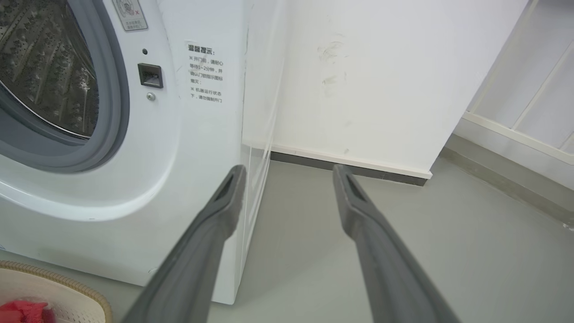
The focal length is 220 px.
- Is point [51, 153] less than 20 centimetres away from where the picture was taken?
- Nope
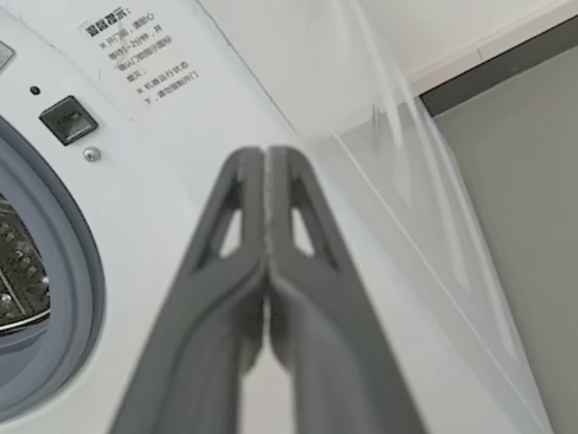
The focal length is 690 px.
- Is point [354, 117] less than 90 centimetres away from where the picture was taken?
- Yep
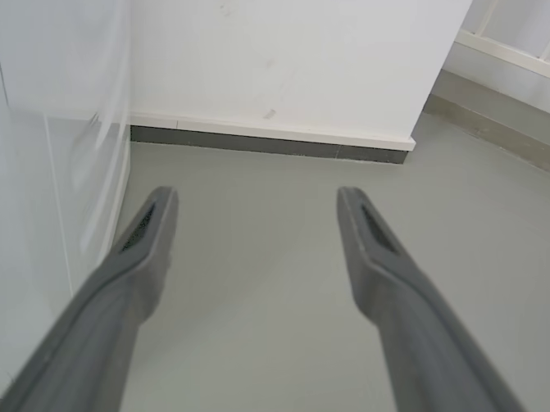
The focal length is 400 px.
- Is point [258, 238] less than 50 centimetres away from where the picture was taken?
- Nope
